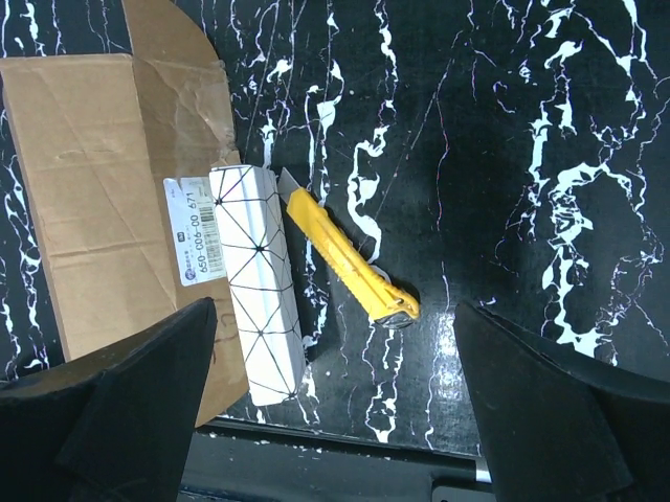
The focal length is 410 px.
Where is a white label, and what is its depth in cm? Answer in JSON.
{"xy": [190, 199], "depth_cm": 29.0}
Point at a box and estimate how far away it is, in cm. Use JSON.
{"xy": [106, 124], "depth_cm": 26.1}
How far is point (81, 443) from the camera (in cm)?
7.1
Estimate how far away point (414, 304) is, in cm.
29.8
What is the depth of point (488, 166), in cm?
27.6
